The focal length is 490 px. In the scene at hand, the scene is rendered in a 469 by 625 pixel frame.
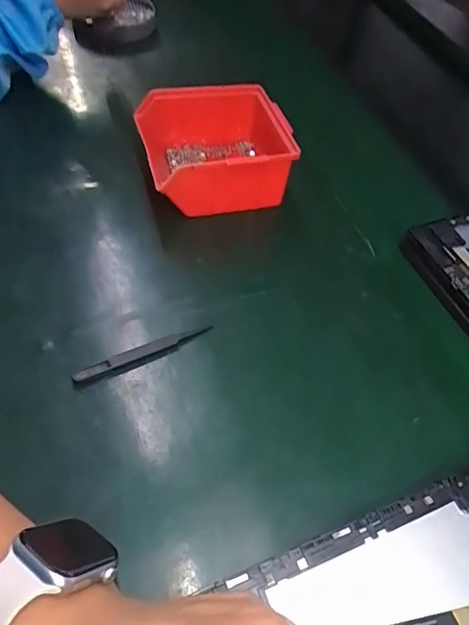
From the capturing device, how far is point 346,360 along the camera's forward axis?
1.238 feet

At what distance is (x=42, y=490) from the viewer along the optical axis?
1.018 ft

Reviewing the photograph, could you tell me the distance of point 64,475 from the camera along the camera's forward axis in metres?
0.31

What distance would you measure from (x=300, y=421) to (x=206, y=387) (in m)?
0.07

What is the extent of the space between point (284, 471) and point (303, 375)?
0.249 feet

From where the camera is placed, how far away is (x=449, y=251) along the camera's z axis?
44.6cm

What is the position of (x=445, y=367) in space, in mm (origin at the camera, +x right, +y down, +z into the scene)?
(165, 43, 385)

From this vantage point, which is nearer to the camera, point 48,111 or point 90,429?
point 90,429

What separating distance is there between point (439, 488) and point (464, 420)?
0.07 m

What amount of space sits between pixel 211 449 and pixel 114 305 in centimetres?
14.2

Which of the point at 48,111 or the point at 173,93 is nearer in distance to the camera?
the point at 173,93

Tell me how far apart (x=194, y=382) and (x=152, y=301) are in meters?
0.08

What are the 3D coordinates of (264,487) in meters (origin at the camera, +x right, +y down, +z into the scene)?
(0.020, 0.115, 0.325)

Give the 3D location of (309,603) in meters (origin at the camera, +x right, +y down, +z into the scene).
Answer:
(0.040, 0.156, 0.263)

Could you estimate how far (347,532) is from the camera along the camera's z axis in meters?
0.28

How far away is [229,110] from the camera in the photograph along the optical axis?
50.6 cm

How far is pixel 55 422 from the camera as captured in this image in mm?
332

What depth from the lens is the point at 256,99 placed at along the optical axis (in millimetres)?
506

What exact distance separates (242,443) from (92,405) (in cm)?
10.8

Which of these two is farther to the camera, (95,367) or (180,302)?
(180,302)

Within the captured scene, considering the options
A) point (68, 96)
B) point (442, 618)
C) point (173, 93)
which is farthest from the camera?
point (68, 96)

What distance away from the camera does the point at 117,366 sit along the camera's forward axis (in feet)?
1.18

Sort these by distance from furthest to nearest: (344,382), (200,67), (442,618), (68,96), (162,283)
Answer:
(200,67), (68,96), (162,283), (344,382), (442,618)
